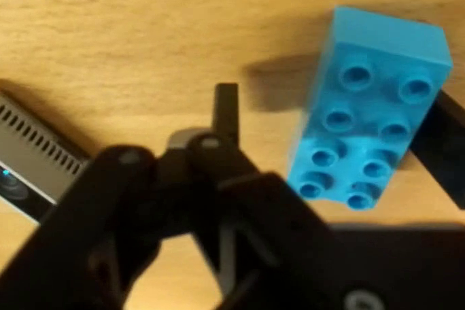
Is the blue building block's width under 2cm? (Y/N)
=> N
